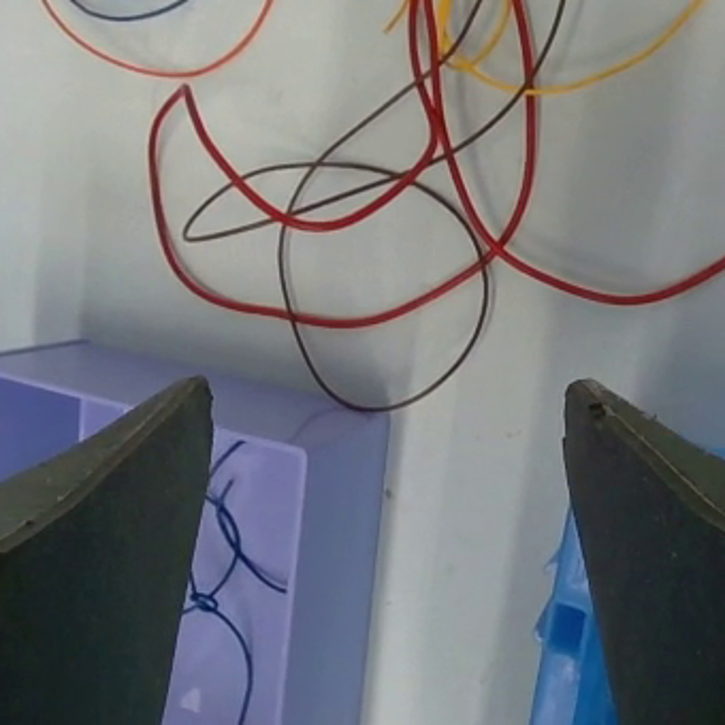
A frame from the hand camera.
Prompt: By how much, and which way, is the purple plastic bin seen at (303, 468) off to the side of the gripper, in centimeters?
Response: 2.7 centimetres left

